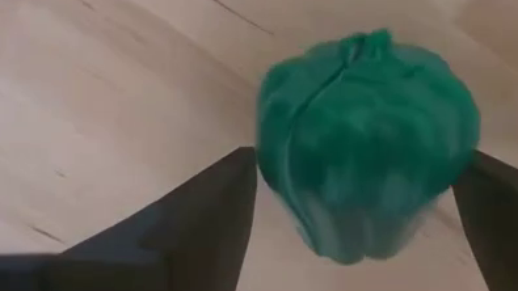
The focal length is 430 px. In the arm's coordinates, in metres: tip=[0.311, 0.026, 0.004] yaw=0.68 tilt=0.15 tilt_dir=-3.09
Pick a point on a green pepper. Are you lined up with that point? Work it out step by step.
Green pepper: pixel (366, 150)
Where the gripper would land: (361, 160)
Offset right in the picture: about 0.001 m
Offset up in the picture: about 0.013 m
Picture right, in the arm's axes = (cos(yaw), sin(yaw)) = (cos(0.68), sin(0.68)) = (0.778, 0.629)
Picture up, in the arm's axes = (-sin(yaw), cos(yaw)) = (-0.629, 0.778)
Move = offset right * picture right + offset up * picture up = 0.001 * (0.778, 0.629) + 0.013 * (-0.629, 0.778) = (-0.007, 0.011) m
Target = tip + move = (0.311, 0.026) + (-0.007, 0.011) = (0.304, 0.037) m
Distance to move = sqrt((-0.007)^2 + 0.011^2) = 0.013 m
Lined up (within 0.02 m)? 0.013 < 0.02, so yes
